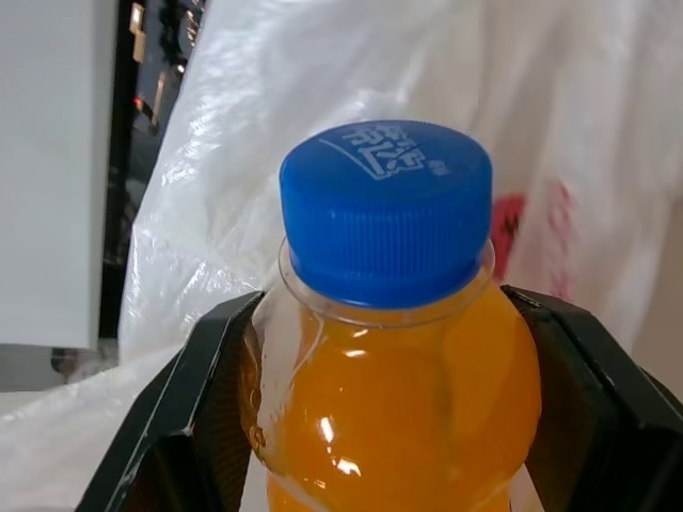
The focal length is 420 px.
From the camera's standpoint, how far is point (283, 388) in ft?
0.234

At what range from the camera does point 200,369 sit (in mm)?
68

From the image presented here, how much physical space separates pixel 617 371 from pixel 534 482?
29 millimetres

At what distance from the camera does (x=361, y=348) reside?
2.53 inches

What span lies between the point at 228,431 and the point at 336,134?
5.5cm

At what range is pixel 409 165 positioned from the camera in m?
0.063

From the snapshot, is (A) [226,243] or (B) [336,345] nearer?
(B) [336,345]

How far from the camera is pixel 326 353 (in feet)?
0.218

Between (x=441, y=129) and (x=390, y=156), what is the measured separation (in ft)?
0.047

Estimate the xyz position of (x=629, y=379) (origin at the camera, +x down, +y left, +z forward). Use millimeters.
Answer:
(19, -45, 64)

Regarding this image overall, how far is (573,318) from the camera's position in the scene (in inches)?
2.97

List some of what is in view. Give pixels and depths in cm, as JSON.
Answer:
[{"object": "orange bottle", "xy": [388, 321], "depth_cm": 6.4}]

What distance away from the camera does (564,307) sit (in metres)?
0.080

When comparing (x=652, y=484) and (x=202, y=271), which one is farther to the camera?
(x=202, y=271)

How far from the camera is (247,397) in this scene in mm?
76

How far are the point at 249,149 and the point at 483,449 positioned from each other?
139 millimetres

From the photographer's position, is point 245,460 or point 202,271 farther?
point 202,271

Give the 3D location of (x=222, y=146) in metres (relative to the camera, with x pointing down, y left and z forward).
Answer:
(-0.045, 0.047, 0.175)
